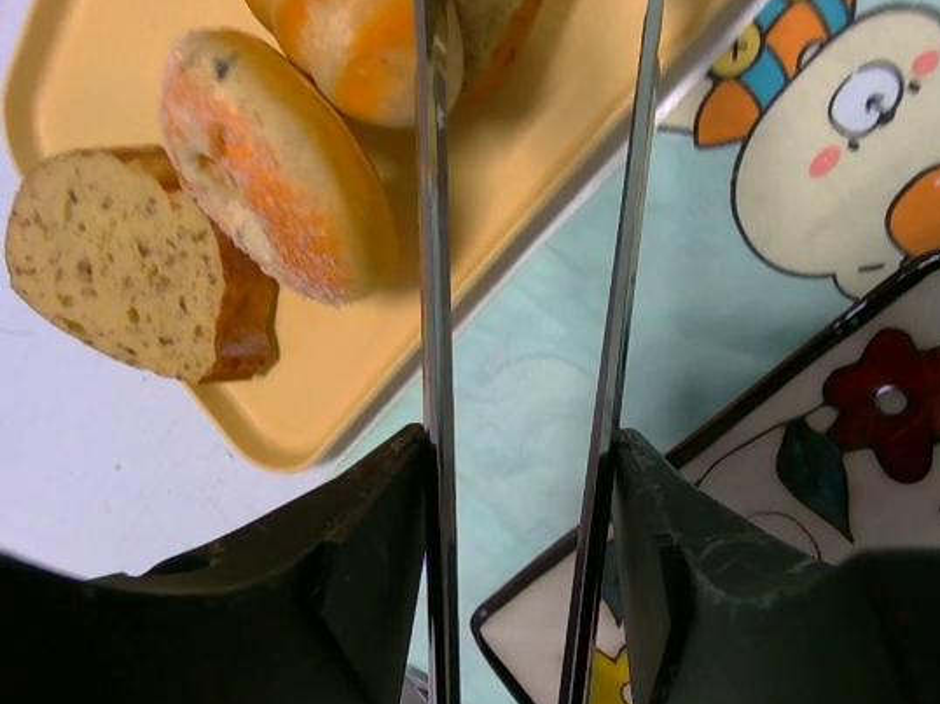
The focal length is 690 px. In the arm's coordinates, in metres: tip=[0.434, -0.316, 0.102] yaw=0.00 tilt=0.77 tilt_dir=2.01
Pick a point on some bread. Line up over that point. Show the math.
Bread: pixel (114, 255)
Spot straight below the gripper: (632, 368)
Error right in the picture ≈ -0.204 m
Error up in the picture ≈ 0.036 m
Picture right, in the arm's axes = (cos(yaw), sin(yaw)) = (cos(0.00), sin(0.00)) = (1.000, 0.000)
Picture up, in the arm's axes = (-sin(yaw), cos(yaw)) = (0.000, 1.000)
Move = error right × picture right + error up × picture up = -0.204 × (1.000, 0.000) + 0.036 × (0.000, 1.000) = (-0.204, 0.036) m
Target = tip + move = (0.434, -0.316) + (-0.204, 0.036) = (0.230, -0.280) m
Distance to move = √((-0.204)² + 0.036²) = 0.207 m
Lined up before moving (within 0.02 m)? 0.207 ≥ 0.02, so no
